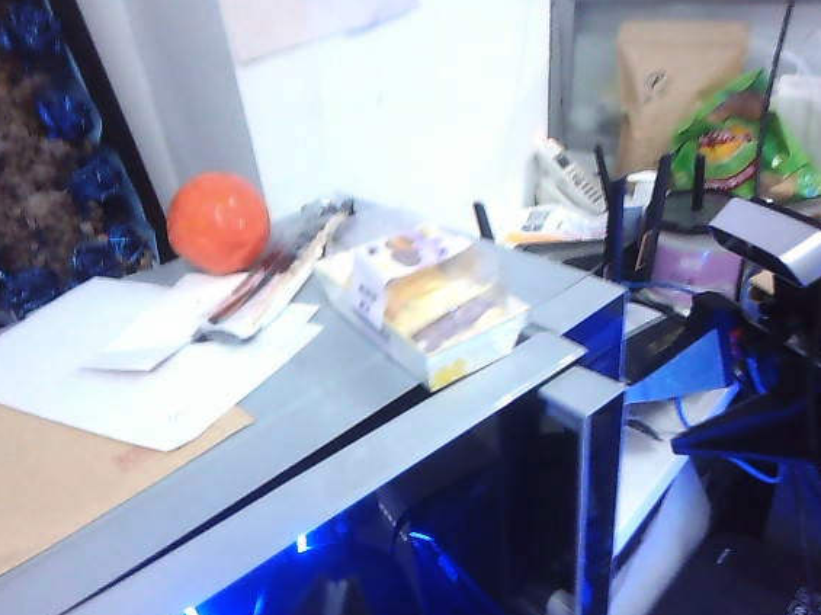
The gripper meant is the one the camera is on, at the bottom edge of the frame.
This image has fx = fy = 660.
Question: What's the left-right separation from the fingertips to the vertical handle strip at <583, 513>?
Answer: Right by 118 millimeters.

Question: The orange ball at <220, 221> — left of the gripper or not?
Answer: Yes.

Question: Along the approach direction, how far must the gripper still advance to reach the orange ball at <220, 221>?
Answer: Around 395 millimeters.

